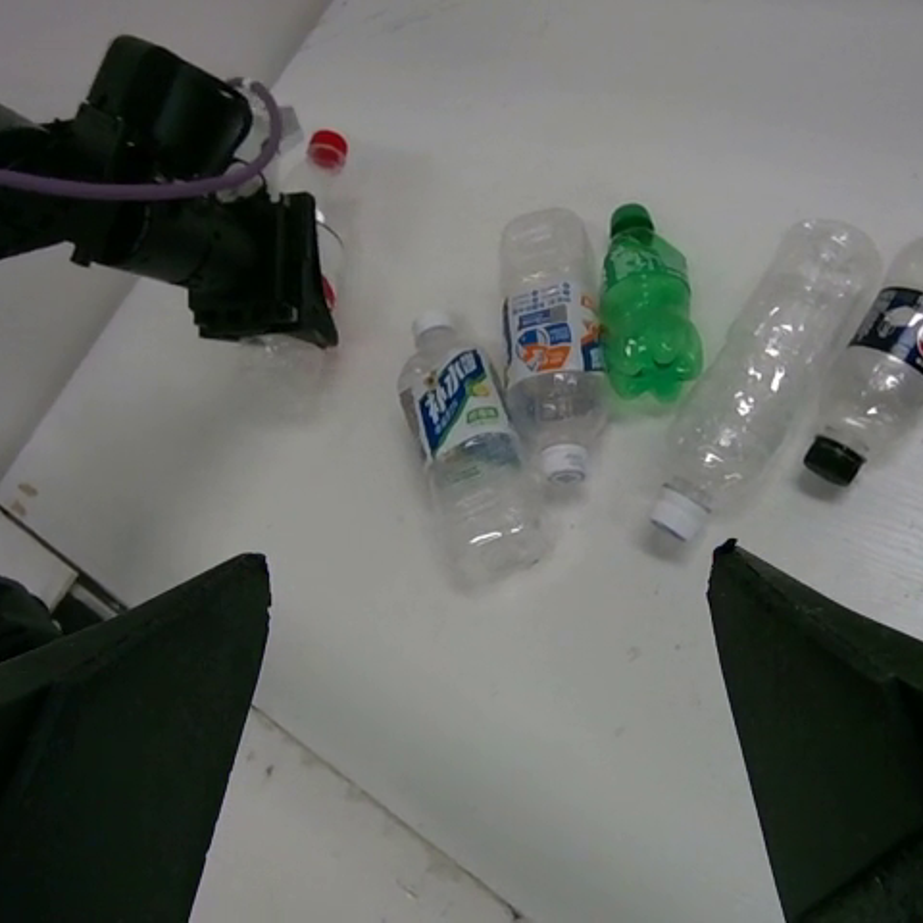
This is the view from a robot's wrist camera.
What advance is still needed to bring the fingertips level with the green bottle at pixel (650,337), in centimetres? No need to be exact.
28
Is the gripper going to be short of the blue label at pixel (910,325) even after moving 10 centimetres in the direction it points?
Yes.
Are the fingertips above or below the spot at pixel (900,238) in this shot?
Below.
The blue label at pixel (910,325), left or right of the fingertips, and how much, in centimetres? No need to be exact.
22 to the right
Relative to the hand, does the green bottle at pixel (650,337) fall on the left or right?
right
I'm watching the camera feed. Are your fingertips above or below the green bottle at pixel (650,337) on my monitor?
Below.
